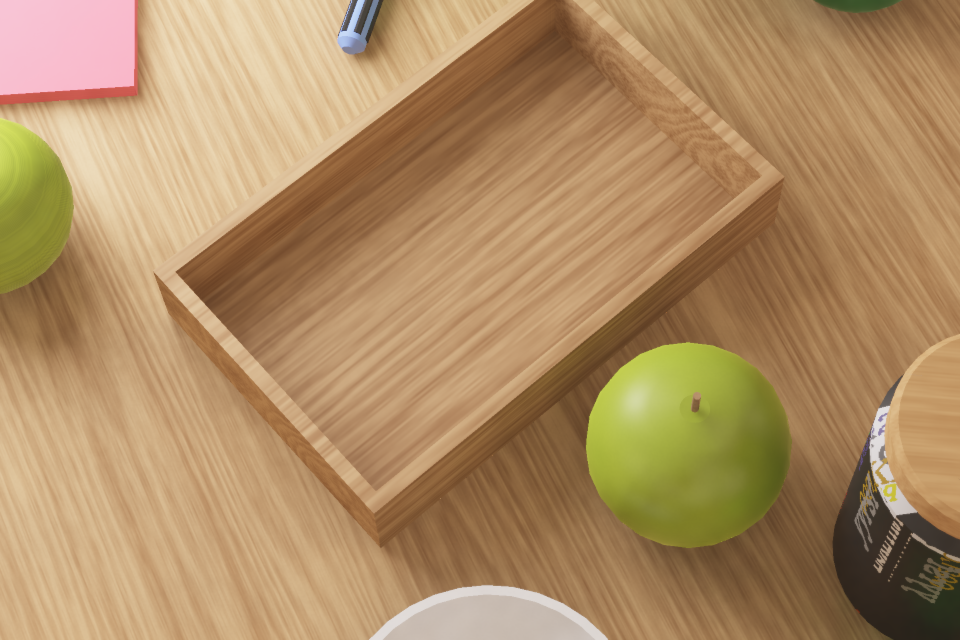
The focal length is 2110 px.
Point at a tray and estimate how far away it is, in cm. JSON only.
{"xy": [468, 253], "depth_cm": 74.2}
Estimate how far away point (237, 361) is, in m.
0.693
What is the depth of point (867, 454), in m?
0.618
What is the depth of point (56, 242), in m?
0.718
